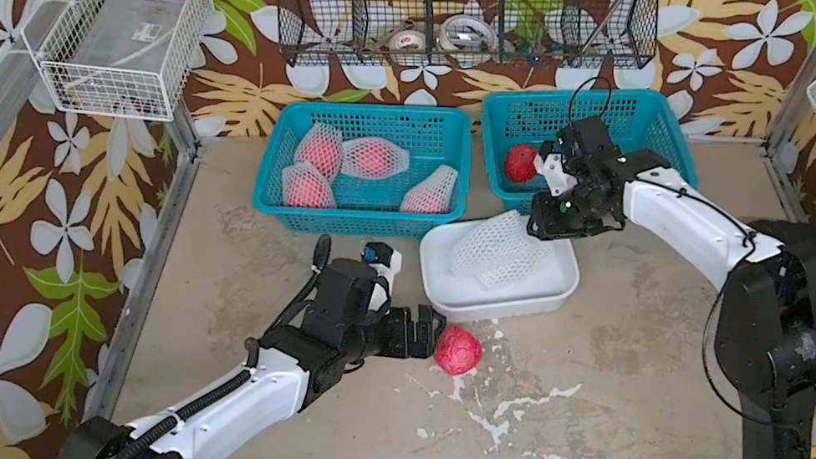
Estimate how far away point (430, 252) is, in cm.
100.8
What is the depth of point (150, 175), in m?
1.124
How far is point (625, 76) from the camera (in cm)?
116.1
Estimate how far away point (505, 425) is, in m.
0.878
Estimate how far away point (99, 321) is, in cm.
96.5
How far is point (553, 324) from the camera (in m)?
0.976
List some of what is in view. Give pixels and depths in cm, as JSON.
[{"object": "silver object in wire basket", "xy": [465, 35], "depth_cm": 98.4}, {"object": "tape roll in wire basket", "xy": [407, 42], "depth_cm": 97.6}]
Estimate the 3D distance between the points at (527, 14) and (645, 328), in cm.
54.5
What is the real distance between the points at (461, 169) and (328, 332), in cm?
44.6
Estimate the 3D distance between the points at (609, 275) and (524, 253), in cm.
17.8
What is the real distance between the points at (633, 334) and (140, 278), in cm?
84.6
